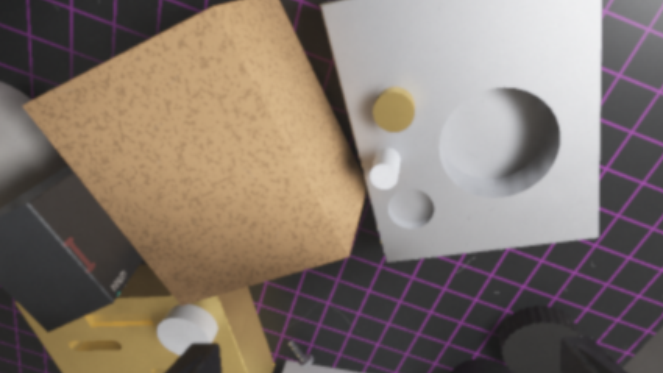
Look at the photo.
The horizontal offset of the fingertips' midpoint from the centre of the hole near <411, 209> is 11 mm.
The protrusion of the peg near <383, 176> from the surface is 17 mm.
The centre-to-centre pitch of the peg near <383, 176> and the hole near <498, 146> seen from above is 47 mm.
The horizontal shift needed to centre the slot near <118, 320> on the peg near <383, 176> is 179 mm.
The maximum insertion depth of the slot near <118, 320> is 3 mm.
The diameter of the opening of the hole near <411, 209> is 21 mm.
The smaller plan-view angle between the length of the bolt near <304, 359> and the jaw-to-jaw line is 65 deg.
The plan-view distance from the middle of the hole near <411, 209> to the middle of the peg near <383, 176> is 27 mm.
